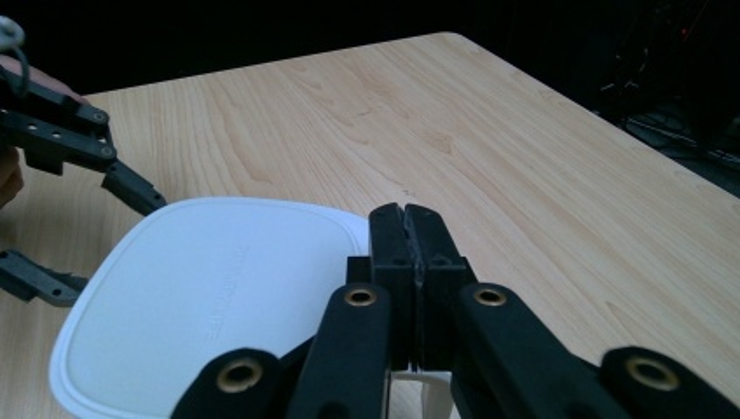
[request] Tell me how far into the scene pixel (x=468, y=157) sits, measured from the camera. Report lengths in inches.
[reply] 13.5 inches.
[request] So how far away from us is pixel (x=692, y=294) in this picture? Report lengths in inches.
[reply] 9.6 inches.
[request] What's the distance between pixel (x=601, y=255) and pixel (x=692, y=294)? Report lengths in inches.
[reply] 2.2 inches.
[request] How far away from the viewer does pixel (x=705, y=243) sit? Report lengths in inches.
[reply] 10.8 inches.
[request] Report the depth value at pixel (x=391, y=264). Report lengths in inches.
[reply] 3.1 inches.
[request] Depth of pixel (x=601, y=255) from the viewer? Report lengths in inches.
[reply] 10.4 inches.
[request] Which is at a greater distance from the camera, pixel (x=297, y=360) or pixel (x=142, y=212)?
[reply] Pixel (x=142, y=212).
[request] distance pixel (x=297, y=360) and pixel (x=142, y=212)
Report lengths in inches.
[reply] 8.2 inches.
